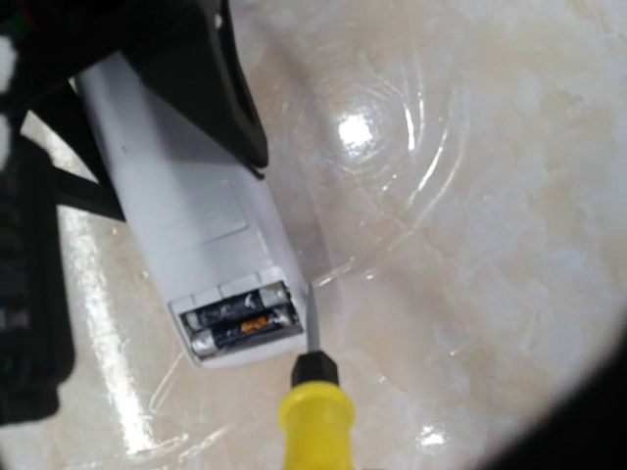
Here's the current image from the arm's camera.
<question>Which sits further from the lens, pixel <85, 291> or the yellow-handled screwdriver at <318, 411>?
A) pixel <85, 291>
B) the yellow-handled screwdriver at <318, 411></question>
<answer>A</answer>
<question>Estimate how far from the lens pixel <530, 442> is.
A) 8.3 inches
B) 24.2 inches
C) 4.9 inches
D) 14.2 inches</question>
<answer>A</answer>
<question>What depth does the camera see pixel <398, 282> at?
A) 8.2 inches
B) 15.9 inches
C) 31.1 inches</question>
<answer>A</answer>
